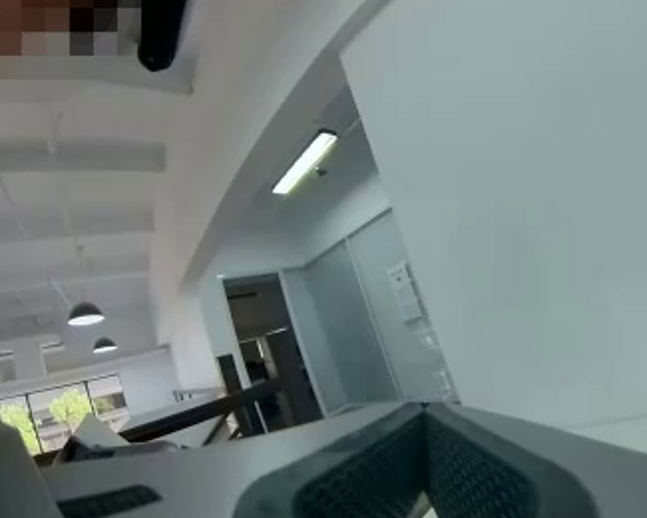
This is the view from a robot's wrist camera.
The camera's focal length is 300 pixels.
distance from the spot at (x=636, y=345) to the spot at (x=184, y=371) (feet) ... 22.7
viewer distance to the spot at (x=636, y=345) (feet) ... 1.3
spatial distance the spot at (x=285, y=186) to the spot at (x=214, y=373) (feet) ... 8.5
